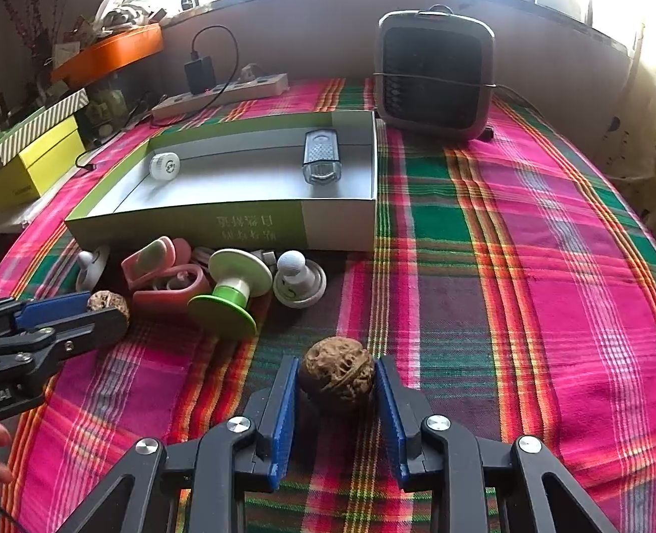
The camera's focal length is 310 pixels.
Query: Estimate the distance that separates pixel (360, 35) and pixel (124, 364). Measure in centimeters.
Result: Roughly 61.2 cm
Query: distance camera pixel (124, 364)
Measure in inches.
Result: Roughly 5.3 in
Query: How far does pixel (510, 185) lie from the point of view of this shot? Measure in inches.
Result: Roughly 8.6 in
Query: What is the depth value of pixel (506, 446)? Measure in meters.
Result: Roughly 0.063 m
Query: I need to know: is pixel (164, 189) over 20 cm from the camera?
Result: Yes
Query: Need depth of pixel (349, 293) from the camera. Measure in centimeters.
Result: Roughly 15.5 cm
